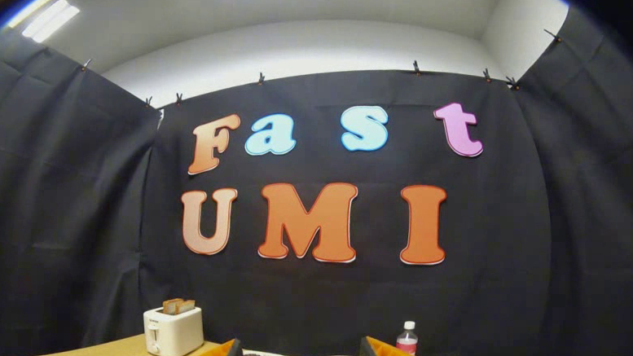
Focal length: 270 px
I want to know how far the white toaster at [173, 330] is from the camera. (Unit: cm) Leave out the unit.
52.4

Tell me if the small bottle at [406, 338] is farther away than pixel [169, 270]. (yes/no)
no

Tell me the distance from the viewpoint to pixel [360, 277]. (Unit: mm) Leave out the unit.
757

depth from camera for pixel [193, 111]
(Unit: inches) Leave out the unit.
47.5

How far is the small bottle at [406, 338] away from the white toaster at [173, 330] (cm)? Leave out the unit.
63.5

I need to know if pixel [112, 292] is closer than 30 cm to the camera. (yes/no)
no

